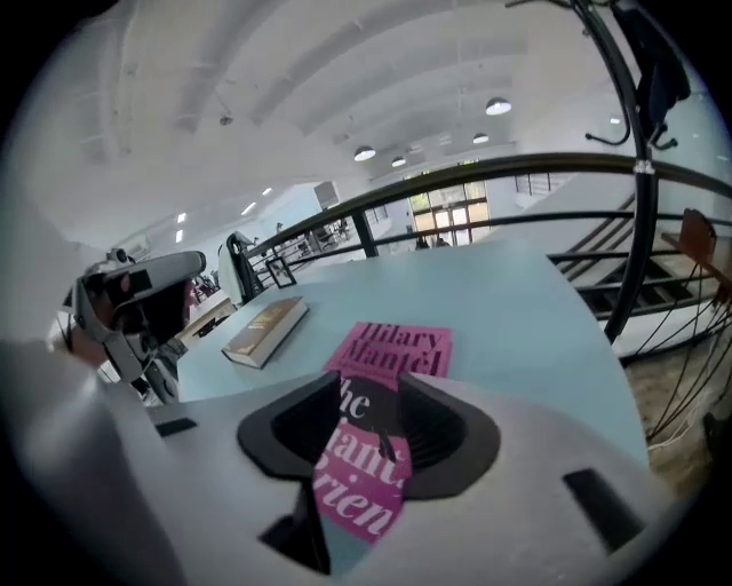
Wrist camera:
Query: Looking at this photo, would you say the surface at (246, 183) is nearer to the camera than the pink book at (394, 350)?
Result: no
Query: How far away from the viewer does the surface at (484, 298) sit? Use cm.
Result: About 28.7 centimetres.
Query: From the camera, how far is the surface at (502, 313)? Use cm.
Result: Roughly 23.9 centimetres from the viewpoint.
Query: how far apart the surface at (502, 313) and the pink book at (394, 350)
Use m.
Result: I'd say 0.190 metres.
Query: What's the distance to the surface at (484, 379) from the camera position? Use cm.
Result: Looks like 16.6 centimetres.
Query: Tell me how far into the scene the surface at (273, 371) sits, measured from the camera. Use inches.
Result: 11.8 inches.
